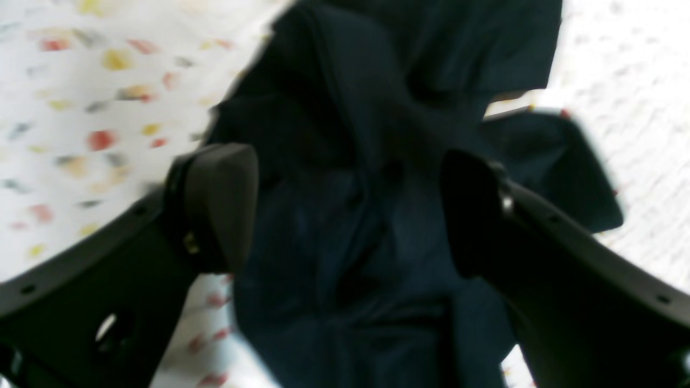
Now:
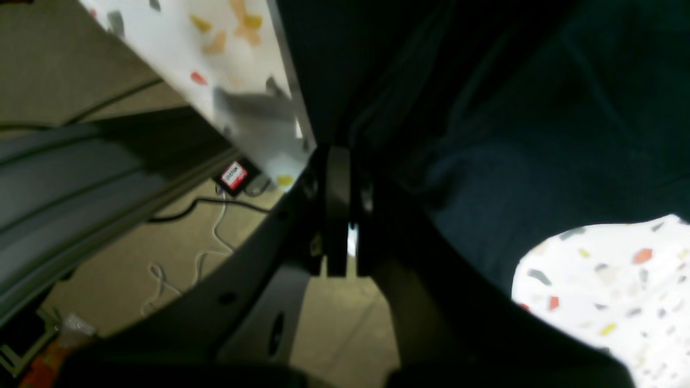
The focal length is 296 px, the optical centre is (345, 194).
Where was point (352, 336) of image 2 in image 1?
out of view
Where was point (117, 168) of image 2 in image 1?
out of view
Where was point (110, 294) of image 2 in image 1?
out of view
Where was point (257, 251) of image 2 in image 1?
on the gripper
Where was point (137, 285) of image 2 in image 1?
out of view
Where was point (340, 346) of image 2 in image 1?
out of view
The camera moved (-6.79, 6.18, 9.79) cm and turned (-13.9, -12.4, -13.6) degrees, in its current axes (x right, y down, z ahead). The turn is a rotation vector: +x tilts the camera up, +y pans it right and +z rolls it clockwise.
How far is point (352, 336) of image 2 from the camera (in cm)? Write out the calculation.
In image 1: out of view, so can't triangulate
Depth ≈ 121.1 cm
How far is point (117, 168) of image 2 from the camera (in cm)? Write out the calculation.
In image 1: out of view, so can't triangulate
Depth ≈ 18.0 cm
